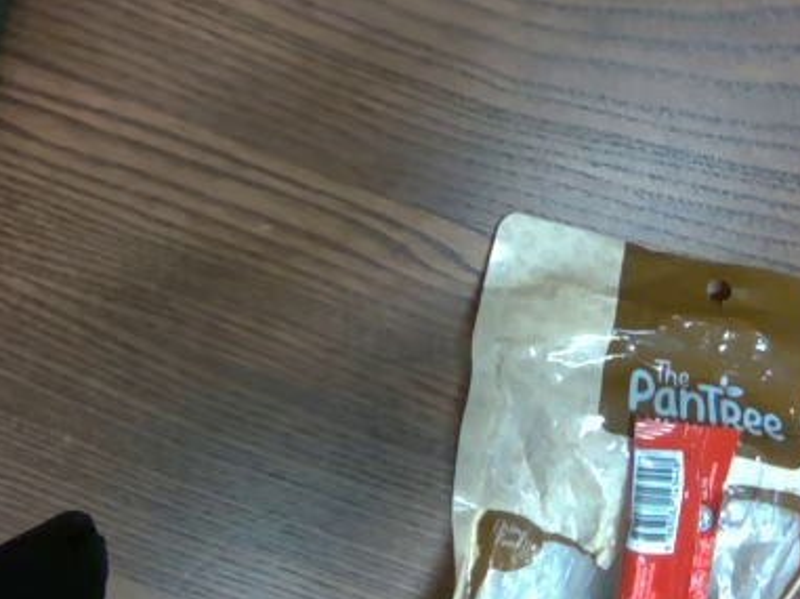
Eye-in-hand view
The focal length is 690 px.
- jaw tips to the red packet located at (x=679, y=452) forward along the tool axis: 10 centimeters
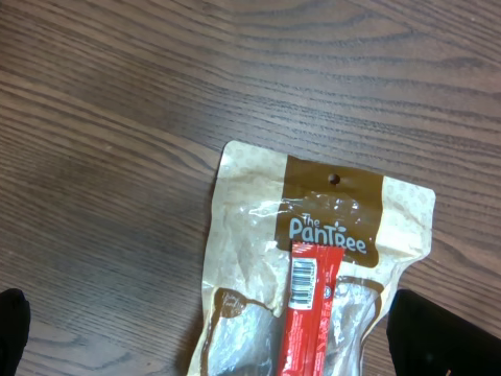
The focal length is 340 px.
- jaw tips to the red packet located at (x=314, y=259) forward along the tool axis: 10 centimeters
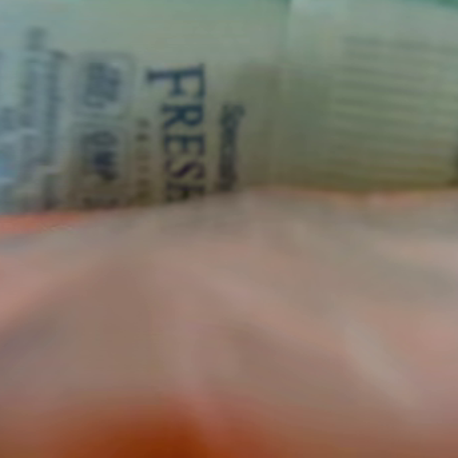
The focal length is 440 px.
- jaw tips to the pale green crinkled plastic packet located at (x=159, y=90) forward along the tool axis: 7 centimeters
